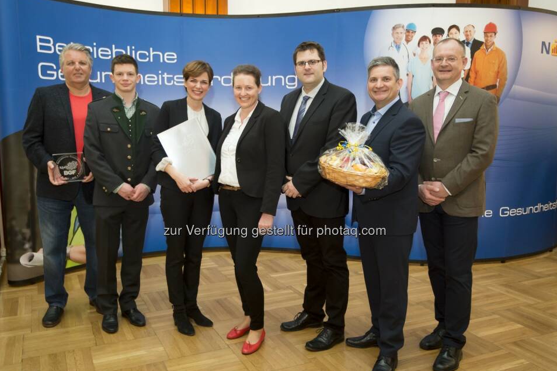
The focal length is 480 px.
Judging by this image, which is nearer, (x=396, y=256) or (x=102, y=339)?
(x=396, y=256)

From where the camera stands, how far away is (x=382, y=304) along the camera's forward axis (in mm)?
2665

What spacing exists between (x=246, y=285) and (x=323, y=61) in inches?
56.1

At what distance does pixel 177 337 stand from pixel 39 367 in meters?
0.83

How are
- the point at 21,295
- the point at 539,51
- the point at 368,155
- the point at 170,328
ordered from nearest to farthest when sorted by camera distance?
the point at 368,155 < the point at 170,328 < the point at 21,295 < the point at 539,51

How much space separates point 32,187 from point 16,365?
1812 mm

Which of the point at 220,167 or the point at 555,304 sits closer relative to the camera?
the point at 220,167

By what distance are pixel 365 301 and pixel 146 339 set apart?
175cm

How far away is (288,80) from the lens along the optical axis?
5228 mm

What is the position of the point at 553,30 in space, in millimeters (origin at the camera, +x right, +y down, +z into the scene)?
(2835, -1599, 4912)

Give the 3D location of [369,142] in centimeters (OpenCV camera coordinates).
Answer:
(50, -24, 261)

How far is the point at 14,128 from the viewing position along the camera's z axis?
4.12 m

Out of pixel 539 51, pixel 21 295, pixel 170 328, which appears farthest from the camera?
pixel 539 51

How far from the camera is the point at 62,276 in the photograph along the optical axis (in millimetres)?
3658

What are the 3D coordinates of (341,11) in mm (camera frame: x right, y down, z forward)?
(656, -1794, 4944)

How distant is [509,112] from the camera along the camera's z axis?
479 cm

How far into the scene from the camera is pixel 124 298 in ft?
11.4

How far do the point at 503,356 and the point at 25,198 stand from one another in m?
3.93

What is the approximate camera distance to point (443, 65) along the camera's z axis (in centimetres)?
266

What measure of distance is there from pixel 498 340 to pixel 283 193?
179 centimetres

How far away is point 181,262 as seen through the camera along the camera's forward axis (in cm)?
322

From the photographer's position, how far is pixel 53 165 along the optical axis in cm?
334

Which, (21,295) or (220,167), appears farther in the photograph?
(21,295)
